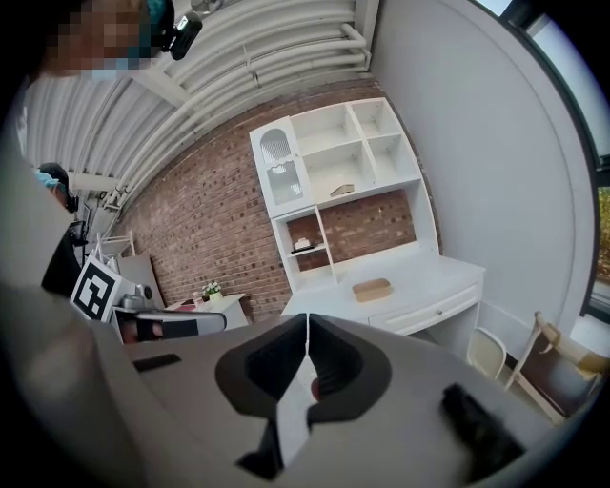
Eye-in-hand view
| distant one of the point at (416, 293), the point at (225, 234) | the point at (225, 234) |
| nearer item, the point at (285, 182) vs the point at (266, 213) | the point at (285, 182) |
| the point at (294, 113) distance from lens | 1073 millimeters |
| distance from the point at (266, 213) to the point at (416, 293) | 1162 millimeters |
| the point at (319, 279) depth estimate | 1011 millimeters |
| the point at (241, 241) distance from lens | 1245 millimeters |
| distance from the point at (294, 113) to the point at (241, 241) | 1301 millimeters |
